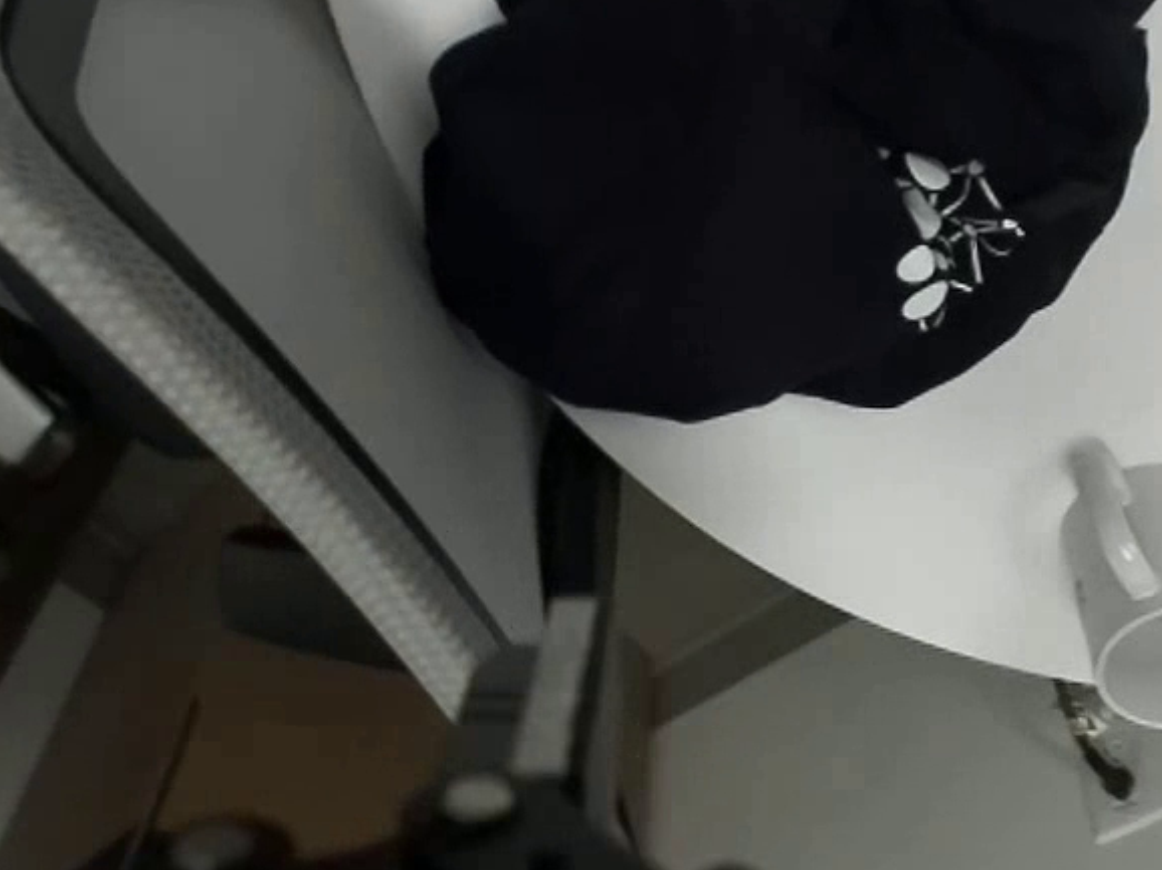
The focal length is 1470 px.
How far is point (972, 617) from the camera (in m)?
0.768
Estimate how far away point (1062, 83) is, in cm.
50.6
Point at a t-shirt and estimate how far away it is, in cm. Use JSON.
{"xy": [696, 143], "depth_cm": 52.0}
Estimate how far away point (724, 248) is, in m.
0.544
